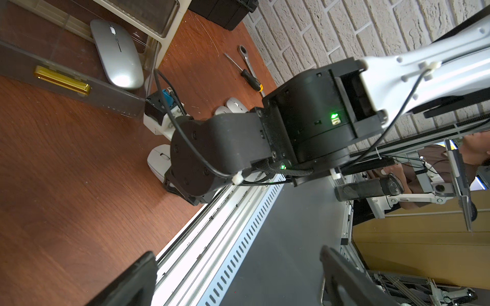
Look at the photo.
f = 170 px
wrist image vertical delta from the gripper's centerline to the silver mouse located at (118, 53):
10.2 cm up
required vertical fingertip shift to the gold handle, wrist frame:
7.9 cm up
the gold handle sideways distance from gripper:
22.9 cm to the left
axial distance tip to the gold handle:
15.8 cm
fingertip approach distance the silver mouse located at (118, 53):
24.4 cm
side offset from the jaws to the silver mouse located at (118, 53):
19.1 cm to the left
